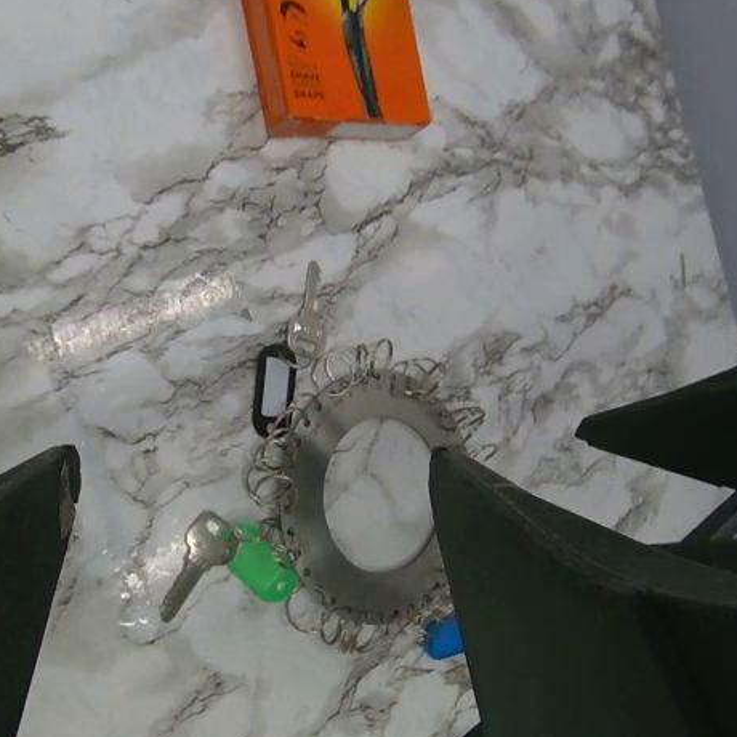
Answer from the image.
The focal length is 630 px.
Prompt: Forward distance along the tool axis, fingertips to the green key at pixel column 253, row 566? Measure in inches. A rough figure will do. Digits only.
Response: 2

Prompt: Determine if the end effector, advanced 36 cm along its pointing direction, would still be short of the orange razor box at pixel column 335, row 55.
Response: no

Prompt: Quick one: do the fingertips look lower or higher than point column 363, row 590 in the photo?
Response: higher

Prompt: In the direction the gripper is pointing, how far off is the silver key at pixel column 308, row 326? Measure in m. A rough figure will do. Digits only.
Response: 0.16

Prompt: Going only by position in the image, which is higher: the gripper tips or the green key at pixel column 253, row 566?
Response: the gripper tips

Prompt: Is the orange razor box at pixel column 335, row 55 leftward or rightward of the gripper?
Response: right

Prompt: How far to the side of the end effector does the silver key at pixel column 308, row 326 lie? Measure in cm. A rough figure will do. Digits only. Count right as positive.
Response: 2

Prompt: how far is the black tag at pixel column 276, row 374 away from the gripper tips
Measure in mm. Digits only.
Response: 175

